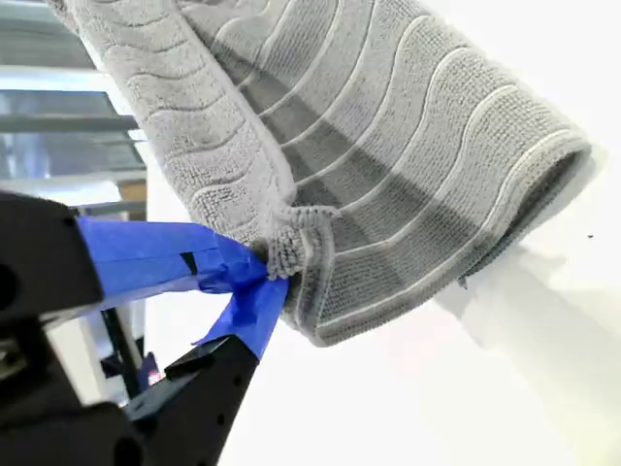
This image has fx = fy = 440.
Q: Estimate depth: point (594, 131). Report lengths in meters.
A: 0.152 meters.
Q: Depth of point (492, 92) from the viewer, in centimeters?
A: About 16.3 centimeters.
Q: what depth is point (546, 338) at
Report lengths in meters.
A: 0.176 meters.
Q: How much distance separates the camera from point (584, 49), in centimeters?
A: About 14.8 centimeters.
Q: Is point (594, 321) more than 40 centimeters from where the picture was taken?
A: no
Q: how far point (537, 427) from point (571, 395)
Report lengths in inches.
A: 1.0 inches or so.
